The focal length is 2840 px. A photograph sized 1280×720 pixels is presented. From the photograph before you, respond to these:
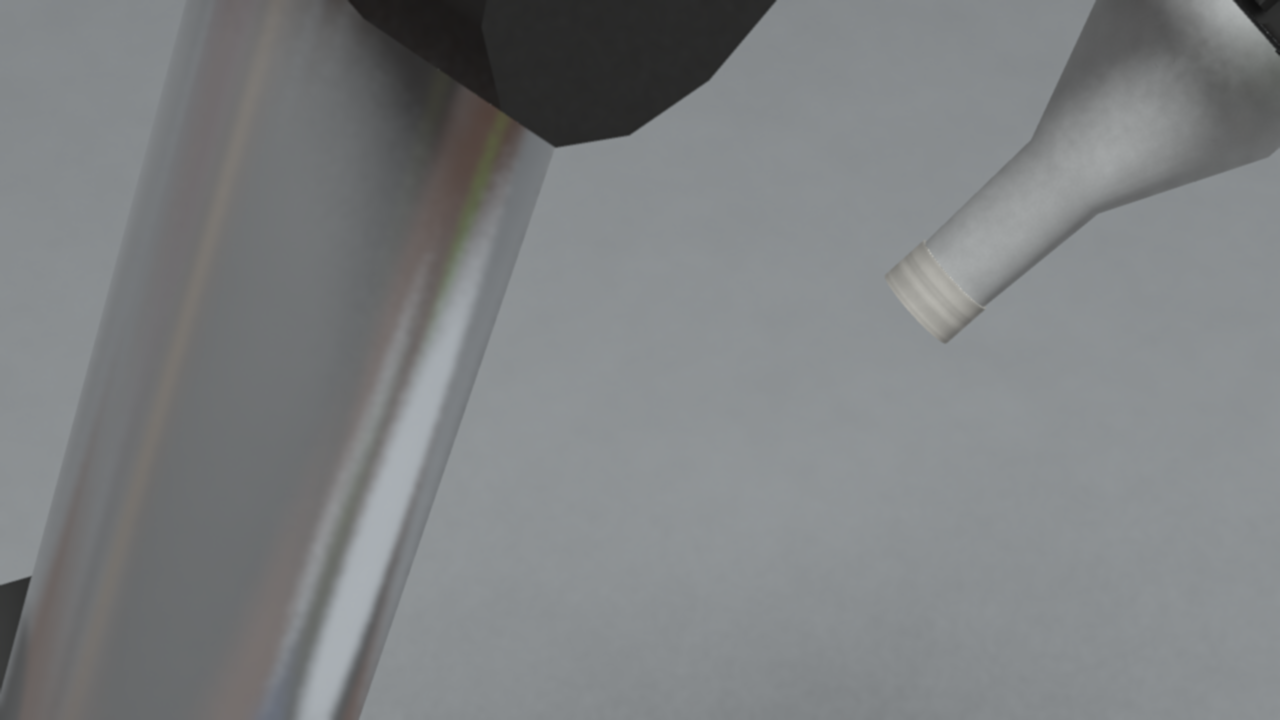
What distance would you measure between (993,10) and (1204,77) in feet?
5.331

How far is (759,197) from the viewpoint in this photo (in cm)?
227.9

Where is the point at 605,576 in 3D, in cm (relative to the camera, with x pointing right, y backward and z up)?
(-2.4, -199.8, -15.3)

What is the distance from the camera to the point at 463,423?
2092 mm

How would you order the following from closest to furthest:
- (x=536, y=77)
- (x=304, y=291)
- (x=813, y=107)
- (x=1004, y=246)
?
(x=536, y=77) → (x=304, y=291) → (x=1004, y=246) → (x=813, y=107)

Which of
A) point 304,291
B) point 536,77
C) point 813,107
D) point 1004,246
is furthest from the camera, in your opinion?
point 813,107

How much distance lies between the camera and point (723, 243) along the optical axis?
224.0 centimetres

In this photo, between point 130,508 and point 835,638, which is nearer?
point 130,508

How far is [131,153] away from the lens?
89.70 inches

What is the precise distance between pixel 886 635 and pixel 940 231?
3.585ft

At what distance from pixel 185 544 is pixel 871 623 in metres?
1.453

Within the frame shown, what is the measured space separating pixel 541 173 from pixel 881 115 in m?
1.833

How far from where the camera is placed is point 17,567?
1.977 metres

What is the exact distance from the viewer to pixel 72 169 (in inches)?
89.05

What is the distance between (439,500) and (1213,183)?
717mm

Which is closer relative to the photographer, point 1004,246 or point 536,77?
point 536,77

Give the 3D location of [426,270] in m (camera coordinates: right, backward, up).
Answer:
(-0.040, -0.532, 0.017)

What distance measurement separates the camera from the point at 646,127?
233.1 centimetres

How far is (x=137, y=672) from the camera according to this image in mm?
572

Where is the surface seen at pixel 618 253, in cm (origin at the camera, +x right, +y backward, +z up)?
(-1.7, -222.6, 8.4)

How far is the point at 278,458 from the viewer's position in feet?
1.791

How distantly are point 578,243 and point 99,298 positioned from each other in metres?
0.373
